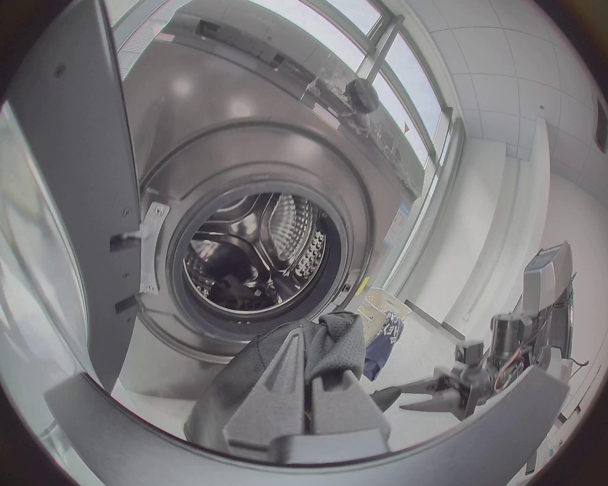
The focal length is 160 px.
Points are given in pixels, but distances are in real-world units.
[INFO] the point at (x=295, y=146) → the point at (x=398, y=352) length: 140.5 centimeters
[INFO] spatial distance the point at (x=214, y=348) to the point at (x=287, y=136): 39.1 centimeters
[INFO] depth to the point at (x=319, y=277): 39.2 centimeters
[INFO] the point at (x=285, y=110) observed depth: 17.1 centimeters
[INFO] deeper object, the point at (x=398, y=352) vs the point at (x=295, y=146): the point at (x=398, y=352)
